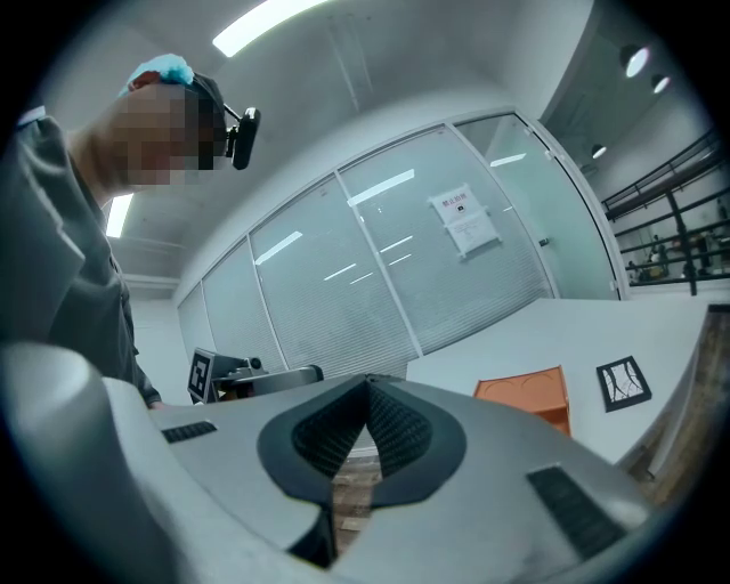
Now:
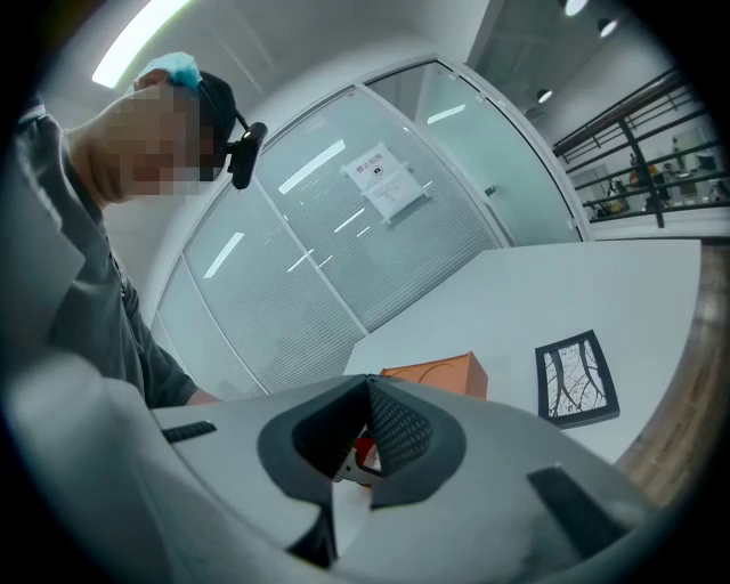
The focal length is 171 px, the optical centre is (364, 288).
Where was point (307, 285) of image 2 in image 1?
[374, 295]
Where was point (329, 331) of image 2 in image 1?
[383, 344]
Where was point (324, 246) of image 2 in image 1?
[399, 264]
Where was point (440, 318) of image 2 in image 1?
[508, 349]
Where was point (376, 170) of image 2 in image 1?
[460, 208]
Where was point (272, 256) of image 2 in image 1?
[345, 261]
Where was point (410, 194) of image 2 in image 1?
[485, 235]
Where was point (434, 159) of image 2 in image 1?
[508, 207]
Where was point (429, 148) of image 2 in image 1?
[505, 197]
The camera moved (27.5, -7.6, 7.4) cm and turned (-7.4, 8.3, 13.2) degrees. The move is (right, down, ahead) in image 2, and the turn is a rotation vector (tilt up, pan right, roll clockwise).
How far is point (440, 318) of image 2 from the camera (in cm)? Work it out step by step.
Same point in image 1: (508, 349)
Lens distortion: too large to triangulate
Depth by eye ≈ 64.1 cm
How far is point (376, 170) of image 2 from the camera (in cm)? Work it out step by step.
Same point in image 1: (460, 208)
Lens distortion: too large to triangulate
Depth by eye ≈ 97.0 cm
